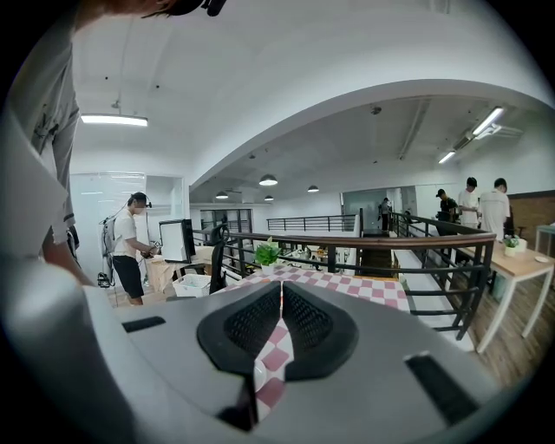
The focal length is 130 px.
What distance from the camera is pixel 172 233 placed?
1.12m

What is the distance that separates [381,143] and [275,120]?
423.7cm

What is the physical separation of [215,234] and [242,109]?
1807mm

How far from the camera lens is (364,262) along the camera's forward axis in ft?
14.56

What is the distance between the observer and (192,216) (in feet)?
17.10

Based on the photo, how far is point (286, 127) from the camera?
4.004 ft

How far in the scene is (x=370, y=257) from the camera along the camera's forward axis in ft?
14.26

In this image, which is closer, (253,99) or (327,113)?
(327,113)

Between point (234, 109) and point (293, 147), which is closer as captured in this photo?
point (234, 109)

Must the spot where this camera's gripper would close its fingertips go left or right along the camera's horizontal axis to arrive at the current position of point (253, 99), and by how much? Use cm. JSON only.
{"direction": "left", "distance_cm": 36.2}

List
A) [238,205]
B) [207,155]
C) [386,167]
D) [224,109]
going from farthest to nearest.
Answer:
[238,205] > [386,167] > [207,155] > [224,109]

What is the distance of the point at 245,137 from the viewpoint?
147.9cm

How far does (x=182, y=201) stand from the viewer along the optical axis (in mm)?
2852

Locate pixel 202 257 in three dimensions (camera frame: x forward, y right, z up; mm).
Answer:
(1466, -983, -480)

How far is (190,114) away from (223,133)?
5.005 ft

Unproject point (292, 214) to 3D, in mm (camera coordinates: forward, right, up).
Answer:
(7422, 681, 250)

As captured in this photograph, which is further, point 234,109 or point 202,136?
point 202,136

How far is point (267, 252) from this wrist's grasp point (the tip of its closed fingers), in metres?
0.77

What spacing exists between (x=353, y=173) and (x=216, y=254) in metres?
6.35

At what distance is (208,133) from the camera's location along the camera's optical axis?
2308mm

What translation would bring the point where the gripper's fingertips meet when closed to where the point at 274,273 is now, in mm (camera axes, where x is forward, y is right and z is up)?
(870, -42, -375)

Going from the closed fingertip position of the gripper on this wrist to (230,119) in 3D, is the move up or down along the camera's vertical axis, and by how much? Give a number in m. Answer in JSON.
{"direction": "up", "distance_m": 1.677}

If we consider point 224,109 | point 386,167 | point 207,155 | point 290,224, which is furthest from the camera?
point 290,224

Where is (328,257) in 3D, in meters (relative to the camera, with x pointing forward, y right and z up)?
(1.032, 0.396, -0.319)

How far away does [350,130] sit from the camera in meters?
2.94

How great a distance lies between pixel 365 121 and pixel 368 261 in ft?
15.29

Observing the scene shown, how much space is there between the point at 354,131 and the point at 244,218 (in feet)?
19.83
